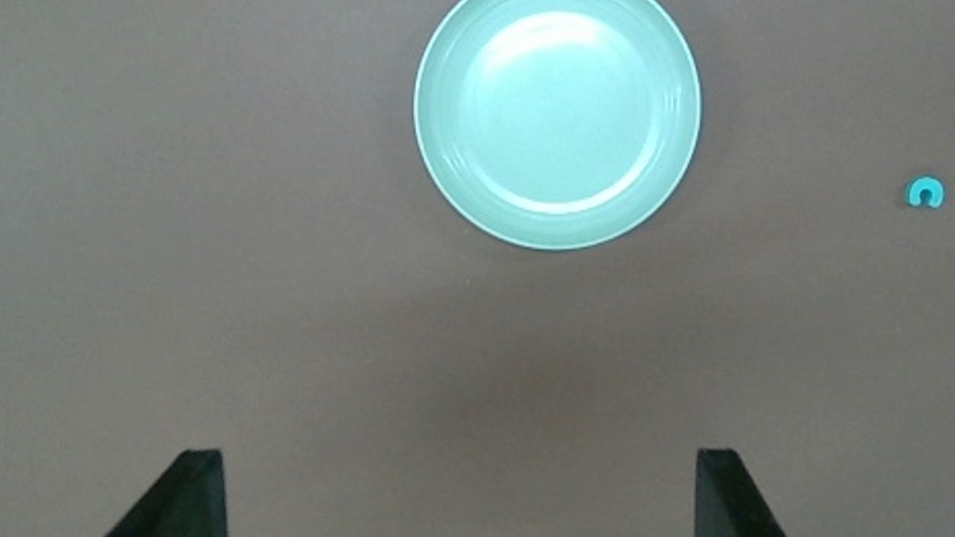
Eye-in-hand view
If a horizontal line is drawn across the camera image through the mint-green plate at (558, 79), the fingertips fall below it.
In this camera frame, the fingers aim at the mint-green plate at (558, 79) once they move up.
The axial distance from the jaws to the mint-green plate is 16 inches.
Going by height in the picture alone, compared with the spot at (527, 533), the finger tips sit higher.
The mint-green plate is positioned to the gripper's right.
